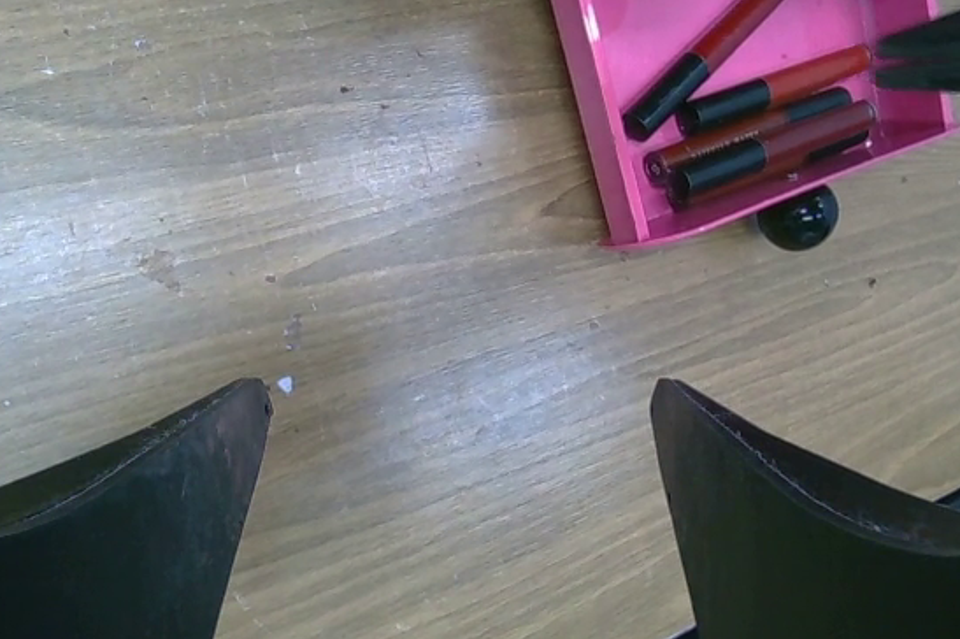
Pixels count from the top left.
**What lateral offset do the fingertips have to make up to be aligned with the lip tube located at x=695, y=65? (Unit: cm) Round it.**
right: 9 centimeters

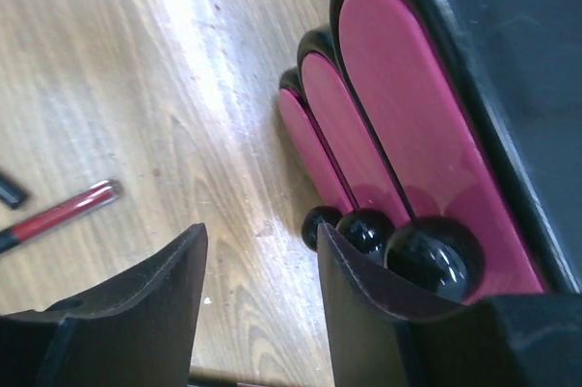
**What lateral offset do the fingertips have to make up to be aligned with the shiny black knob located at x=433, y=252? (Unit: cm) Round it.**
right: 5 centimeters

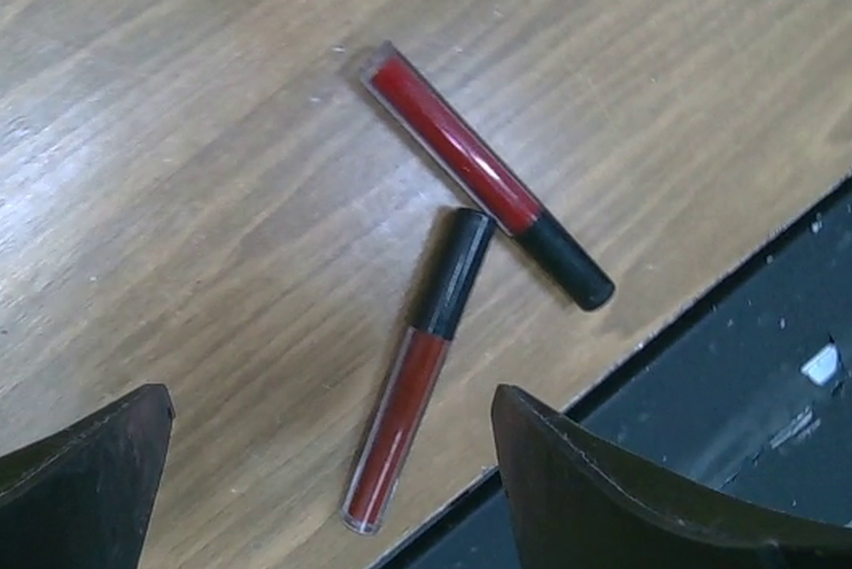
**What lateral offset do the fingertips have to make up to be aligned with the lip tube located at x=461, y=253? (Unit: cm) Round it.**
right: 4 centimeters

